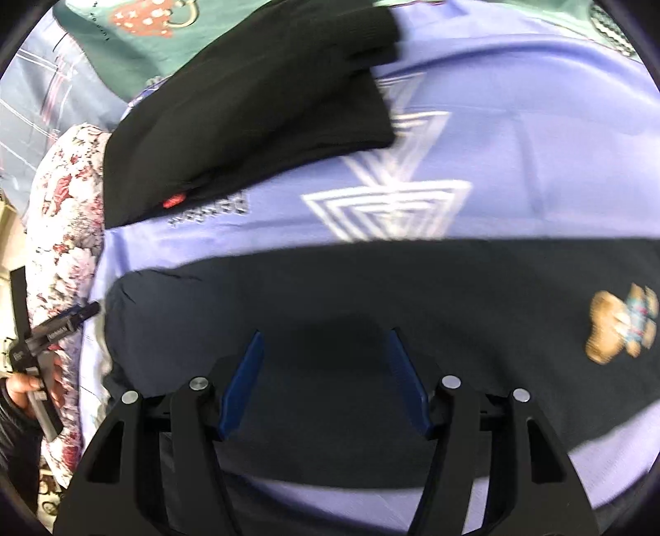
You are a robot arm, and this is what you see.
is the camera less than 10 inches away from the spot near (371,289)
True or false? true
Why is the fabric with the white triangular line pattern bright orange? It is purple, not orange.
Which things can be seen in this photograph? The view includes black folded fabric, a purple cloth with white line patterns, a floral fabric, a green fabric, a small tan and blue object, a gripper, and part of a hand holding a black device.
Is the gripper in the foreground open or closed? The gripper is open, with a clear gap between its two fingers.
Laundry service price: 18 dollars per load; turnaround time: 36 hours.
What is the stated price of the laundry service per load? The stated price is 18 dollars per load.
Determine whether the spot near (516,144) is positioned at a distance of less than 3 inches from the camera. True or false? false
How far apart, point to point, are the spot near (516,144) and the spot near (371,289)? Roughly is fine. 6 inches
